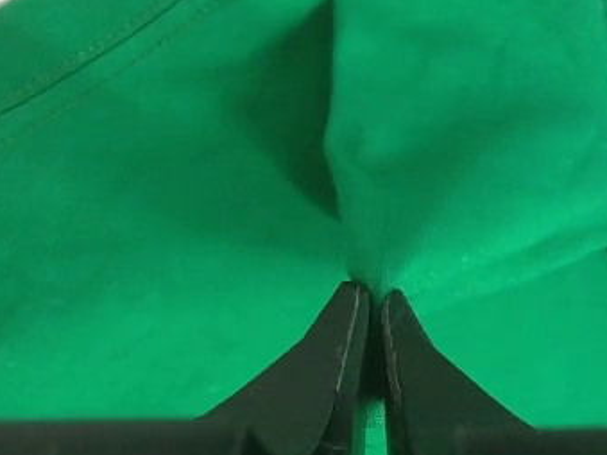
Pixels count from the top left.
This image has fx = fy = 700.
Work out which of the spot at (104, 113) and the spot at (514, 156) is closer to the camera.
the spot at (104, 113)
How far from the spot at (104, 113) is the spot at (135, 341)? Roughly is fine.
approximately 7 cm
What distance separates the spot at (2, 246) from the camera? Roughly is fine.
approximately 18 cm
If I drew a straight line from the spot at (486, 17) to the spot at (514, 156), how long would it be? Roughly is fine.
approximately 5 cm
Guess how far the spot at (486, 17) is from the lens. Roughly is fine.
approximately 22 cm
Measure the spot at (430, 253) to the spot at (450, 126), straight line. Roughly is fine.
approximately 4 cm
What is the depth value of the spot at (430, 253)? Roughly is fine.
approximately 22 cm
Determine whether the spot at (135, 341) is positioned at a distance of less than 40 cm from the camera. Write 1 for yes and 0 for no.
1
